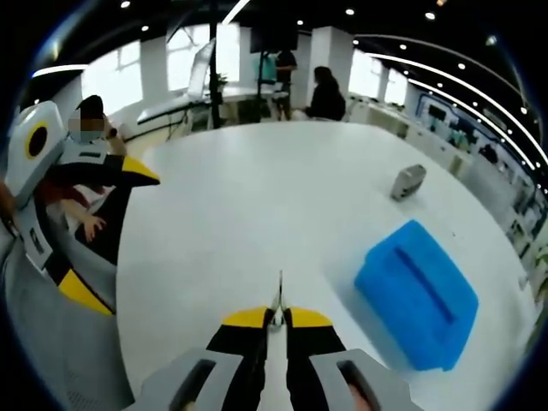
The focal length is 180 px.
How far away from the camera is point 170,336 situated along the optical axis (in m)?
0.132

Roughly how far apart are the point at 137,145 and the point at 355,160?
3272 mm

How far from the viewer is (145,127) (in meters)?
2.614

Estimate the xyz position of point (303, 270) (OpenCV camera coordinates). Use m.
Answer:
(0.031, 0.060, 0.203)

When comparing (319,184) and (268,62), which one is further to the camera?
(268,62)

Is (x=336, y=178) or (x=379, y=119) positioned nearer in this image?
(x=336, y=178)

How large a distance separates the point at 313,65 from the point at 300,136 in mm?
3674

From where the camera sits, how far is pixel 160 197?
283 mm

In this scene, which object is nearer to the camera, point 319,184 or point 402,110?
point 319,184

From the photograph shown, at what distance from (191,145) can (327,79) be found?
1601 mm

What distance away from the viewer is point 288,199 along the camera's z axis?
29.3 cm

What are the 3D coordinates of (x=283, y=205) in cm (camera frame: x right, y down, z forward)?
(1.1, -2.1, 28.3)

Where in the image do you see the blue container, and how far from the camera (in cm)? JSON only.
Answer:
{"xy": [417, 290], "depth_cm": 17.6}

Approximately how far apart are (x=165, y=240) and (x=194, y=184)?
135 millimetres

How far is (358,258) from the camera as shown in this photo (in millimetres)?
217

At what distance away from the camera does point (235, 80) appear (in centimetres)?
310.8

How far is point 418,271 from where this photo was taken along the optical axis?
19.4 centimetres

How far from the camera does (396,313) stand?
0.132 metres
